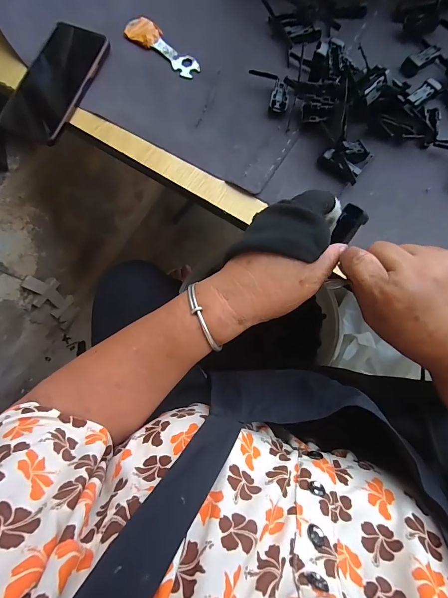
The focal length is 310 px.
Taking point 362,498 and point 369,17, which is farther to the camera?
point 369,17

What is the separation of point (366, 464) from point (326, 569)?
0.337 ft

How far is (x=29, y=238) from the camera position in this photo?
1.913 ft

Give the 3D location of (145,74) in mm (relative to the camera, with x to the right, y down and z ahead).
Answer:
(-101, -292, 402)

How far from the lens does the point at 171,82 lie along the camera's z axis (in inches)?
15.70

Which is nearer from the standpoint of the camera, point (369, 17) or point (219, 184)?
point (219, 184)

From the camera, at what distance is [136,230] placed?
862mm

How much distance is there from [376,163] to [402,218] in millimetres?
73

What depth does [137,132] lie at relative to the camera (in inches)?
15.04

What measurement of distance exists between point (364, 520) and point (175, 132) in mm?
426

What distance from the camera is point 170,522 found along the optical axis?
15.8 cm

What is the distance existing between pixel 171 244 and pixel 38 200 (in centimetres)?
38.6

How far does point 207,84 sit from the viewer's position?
15.38 inches

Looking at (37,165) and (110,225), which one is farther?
(110,225)

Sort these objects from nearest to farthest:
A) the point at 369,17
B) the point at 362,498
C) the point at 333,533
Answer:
1. the point at 333,533
2. the point at 362,498
3. the point at 369,17

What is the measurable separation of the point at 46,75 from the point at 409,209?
0.623 m

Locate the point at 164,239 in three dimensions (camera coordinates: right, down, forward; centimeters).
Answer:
(-17.0, -17.0, 88.6)

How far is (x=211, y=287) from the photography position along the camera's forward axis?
246mm

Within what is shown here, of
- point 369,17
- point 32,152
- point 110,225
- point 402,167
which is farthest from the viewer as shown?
point 110,225

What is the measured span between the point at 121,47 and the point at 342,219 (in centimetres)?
37.4

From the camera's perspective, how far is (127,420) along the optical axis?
0.263 meters

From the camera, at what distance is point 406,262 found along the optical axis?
22.1 cm

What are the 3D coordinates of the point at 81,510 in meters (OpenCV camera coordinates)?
(-0.075, 0.111, 0.162)
